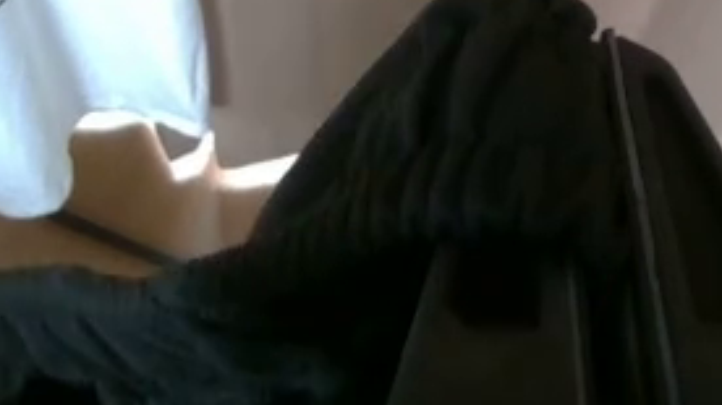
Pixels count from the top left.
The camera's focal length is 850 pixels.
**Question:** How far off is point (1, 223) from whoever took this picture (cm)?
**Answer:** 134.2 cm

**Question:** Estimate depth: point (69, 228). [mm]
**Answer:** 1346 mm

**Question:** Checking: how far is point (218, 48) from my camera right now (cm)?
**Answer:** 110.3 cm

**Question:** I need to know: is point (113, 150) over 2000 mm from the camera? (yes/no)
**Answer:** no

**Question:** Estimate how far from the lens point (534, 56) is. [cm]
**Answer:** 10.1 cm

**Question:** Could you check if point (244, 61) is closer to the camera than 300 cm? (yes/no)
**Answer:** yes

